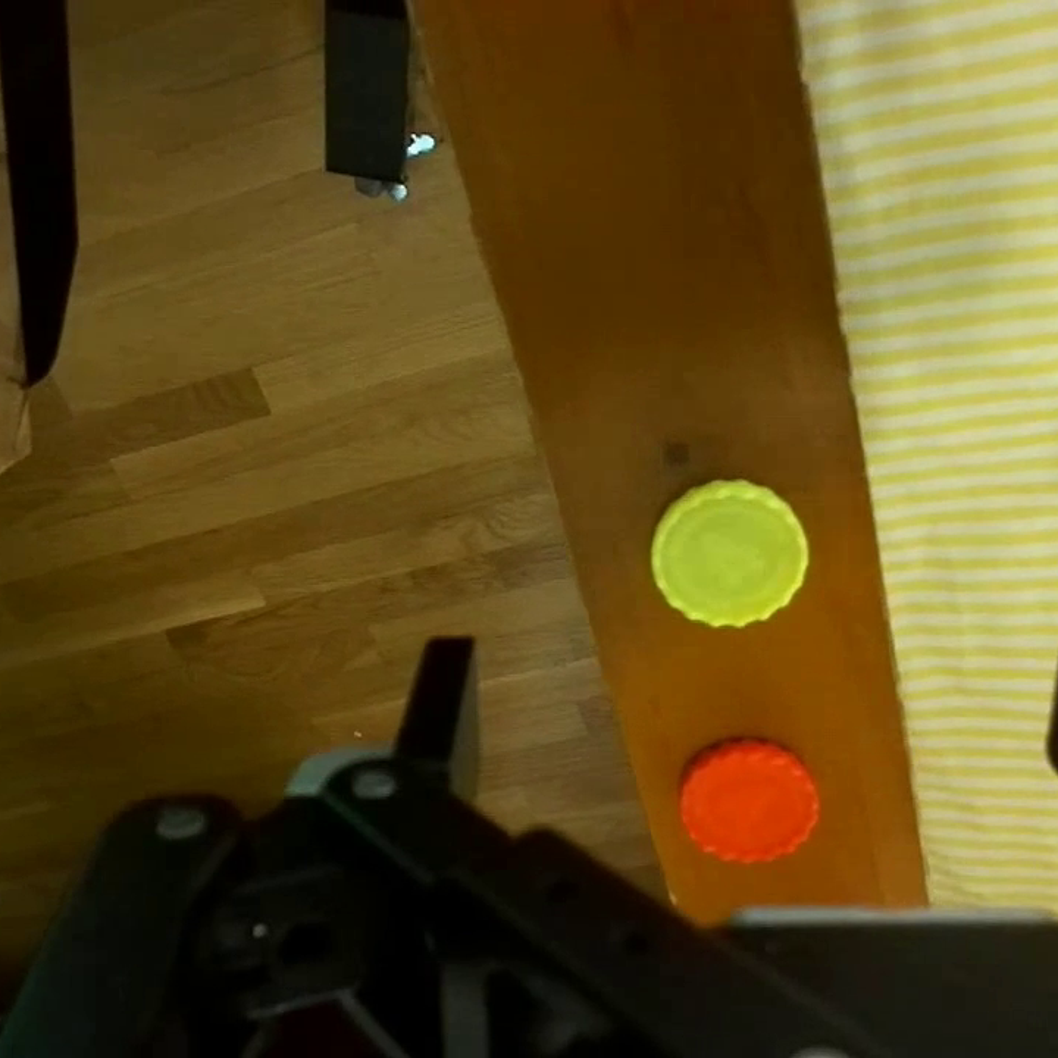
The estimated width of the orange disc is 32 mm.
